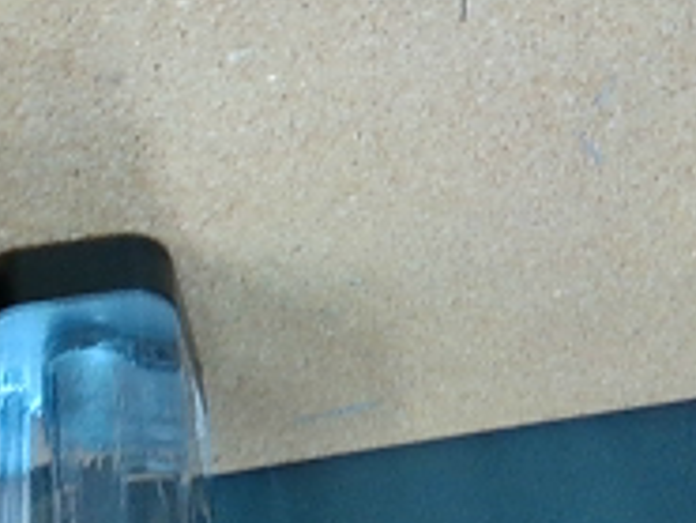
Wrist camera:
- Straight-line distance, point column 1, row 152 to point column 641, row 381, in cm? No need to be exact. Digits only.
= 36
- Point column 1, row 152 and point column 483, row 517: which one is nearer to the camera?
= point column 1, row 152
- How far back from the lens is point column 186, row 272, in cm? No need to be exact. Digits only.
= 49
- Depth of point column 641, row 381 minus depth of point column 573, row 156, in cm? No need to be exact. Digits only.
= 15
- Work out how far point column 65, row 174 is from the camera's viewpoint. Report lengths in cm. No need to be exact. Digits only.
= 43
